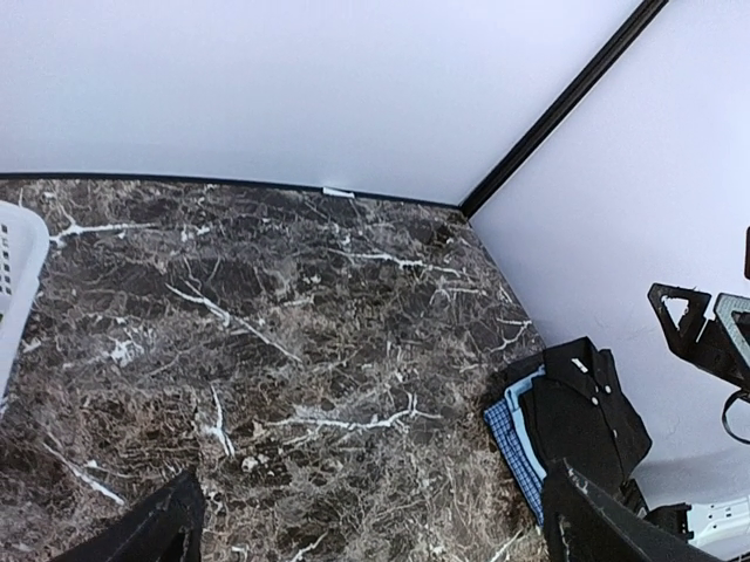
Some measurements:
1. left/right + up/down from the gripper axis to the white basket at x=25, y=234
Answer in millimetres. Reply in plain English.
Shift 276 mm left and 24 mm up.
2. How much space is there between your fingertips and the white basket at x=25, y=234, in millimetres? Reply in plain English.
The gap is 326 mm.
